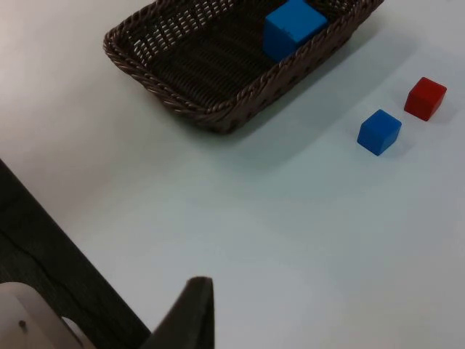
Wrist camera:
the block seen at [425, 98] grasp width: 3 cm
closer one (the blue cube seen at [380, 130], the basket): The blue cube
